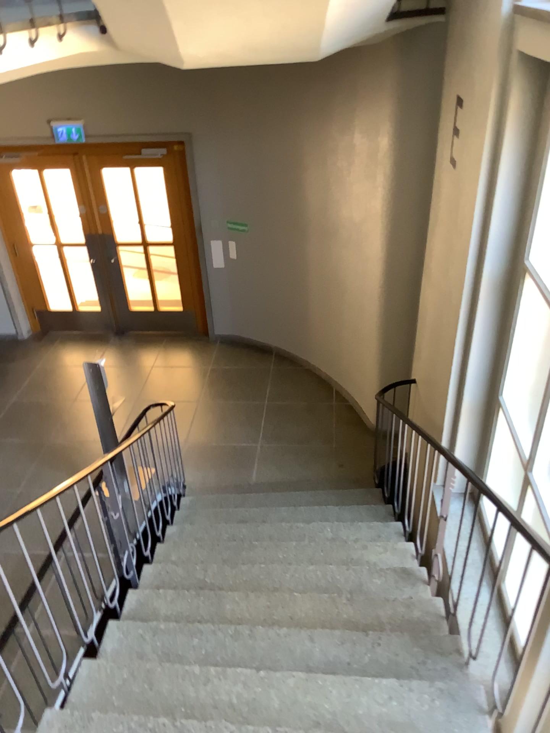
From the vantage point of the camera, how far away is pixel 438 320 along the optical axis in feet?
12.7

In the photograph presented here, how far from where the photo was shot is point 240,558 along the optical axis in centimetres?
359

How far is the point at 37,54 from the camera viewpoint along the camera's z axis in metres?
3.47

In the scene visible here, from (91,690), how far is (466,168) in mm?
3143

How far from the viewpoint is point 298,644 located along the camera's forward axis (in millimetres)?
2627

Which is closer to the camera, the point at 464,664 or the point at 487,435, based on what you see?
the point at 464,664

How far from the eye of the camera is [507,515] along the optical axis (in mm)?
2117

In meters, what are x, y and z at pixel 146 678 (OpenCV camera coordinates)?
(-0.51, 1.29, 2.43)

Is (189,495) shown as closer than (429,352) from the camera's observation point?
No

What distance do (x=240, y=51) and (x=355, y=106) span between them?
1.67m

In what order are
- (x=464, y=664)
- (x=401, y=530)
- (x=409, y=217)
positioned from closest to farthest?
(x=464, y=664) < (x=401, y=530) < (x=409, y=217)

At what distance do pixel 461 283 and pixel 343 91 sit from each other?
2.30 meters

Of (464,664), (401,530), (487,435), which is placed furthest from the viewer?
(401,530)

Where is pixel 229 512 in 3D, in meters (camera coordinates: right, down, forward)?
(-0.32, 1.12, 4.38)

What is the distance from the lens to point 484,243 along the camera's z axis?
3244mm

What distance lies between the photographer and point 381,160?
4.74 metres

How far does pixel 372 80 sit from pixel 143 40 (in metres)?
1.88

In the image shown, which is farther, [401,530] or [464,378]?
[401,530]

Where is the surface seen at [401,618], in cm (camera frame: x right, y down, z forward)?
(60, 123, 285)

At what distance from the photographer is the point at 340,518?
424cm

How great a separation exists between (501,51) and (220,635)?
2906 millimetres

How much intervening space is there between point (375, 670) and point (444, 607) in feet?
2.20

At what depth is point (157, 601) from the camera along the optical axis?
309 centimetres
